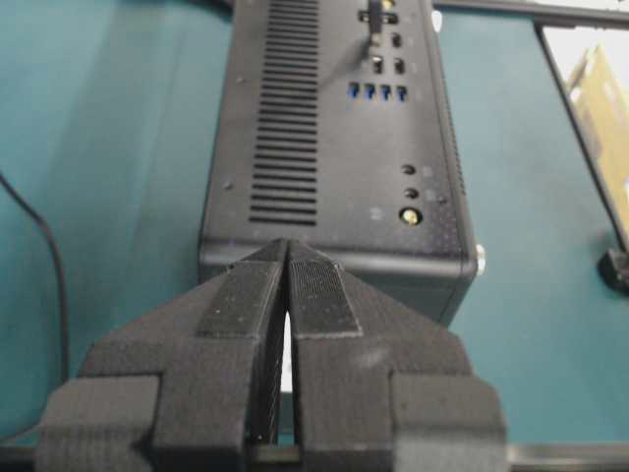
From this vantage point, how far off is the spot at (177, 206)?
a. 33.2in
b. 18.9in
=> b.
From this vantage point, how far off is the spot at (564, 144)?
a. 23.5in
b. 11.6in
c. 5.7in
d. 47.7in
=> a.
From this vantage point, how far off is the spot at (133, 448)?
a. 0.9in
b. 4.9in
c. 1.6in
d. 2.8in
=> d.
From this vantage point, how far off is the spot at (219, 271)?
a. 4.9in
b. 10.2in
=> b.
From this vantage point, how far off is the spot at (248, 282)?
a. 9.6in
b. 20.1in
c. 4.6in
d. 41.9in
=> c.
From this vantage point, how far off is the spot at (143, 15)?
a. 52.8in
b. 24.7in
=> b.
